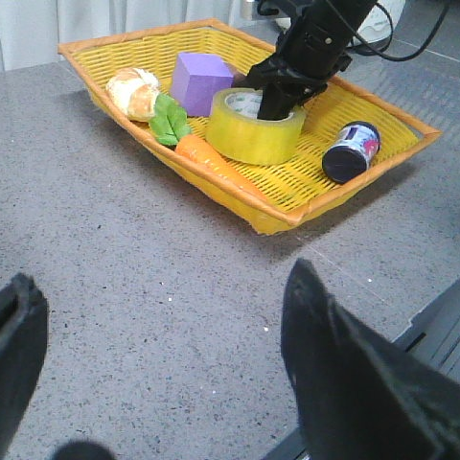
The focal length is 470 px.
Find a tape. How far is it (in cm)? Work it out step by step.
Pixel: (243, 138)
Endpoints: (211, 115), (297, 139)
Size in the image = √((297 − 211)² + (139 − 115)²) = 89 px
Physical size ≈ 10.3 cm
Depth = focal length × physical size / size in the image = 470 × 10.3 / 89 = 54.4 cm
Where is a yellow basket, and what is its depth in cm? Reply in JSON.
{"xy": [301, 194], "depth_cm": 50.9}
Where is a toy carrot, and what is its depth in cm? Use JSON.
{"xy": [169, 125], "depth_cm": 53.1}
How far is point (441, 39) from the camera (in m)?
1.020
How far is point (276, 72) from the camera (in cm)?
50.3
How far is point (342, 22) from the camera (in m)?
0.469
